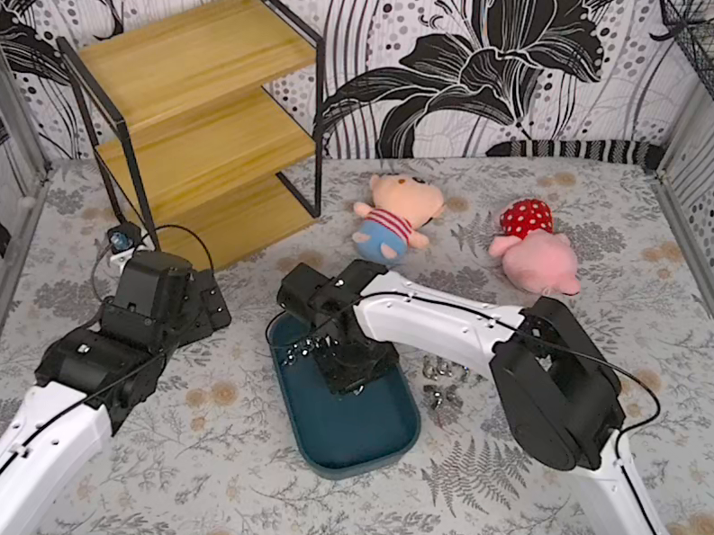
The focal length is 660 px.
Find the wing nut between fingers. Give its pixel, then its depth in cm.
(442, 396), 92.8 cm
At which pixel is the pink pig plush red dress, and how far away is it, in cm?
(545, 261), 100.3 cm
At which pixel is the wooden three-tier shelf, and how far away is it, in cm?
(207, 122), 106.5 cm
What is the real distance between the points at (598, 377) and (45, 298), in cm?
82.9
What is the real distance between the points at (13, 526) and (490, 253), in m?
0.81
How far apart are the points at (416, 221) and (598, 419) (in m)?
0.54
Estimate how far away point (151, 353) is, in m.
0.59
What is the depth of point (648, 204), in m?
1.17
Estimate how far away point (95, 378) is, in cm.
52.8
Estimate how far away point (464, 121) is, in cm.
121.5
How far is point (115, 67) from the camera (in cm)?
87.8
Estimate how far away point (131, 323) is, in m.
0.59
